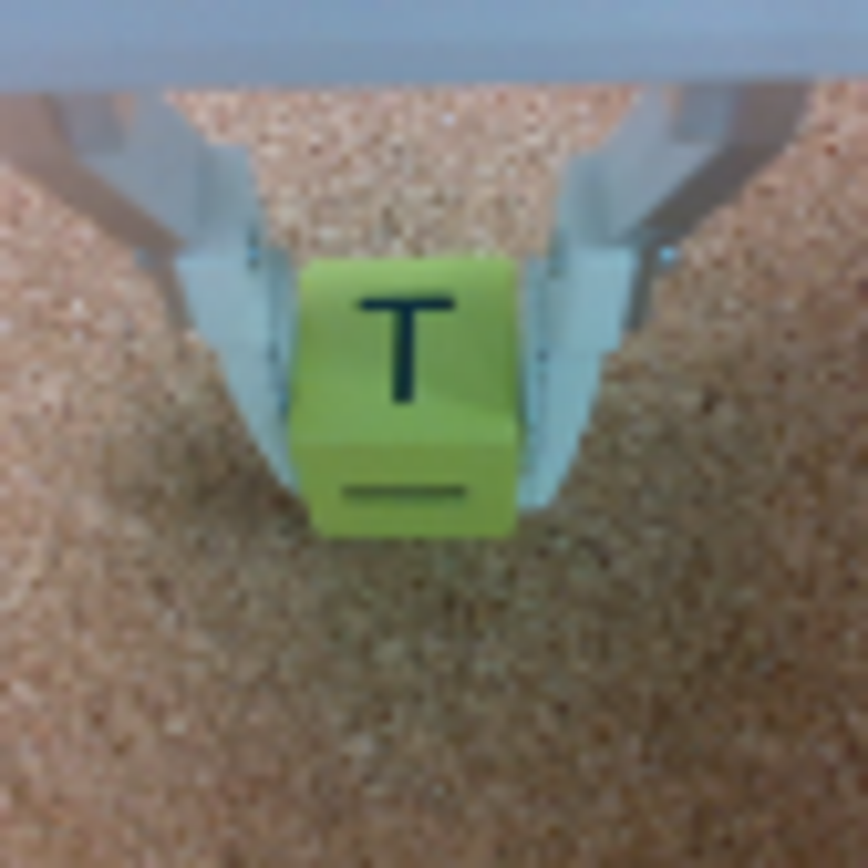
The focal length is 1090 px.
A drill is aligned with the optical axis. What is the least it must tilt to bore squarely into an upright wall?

About 60 degrees

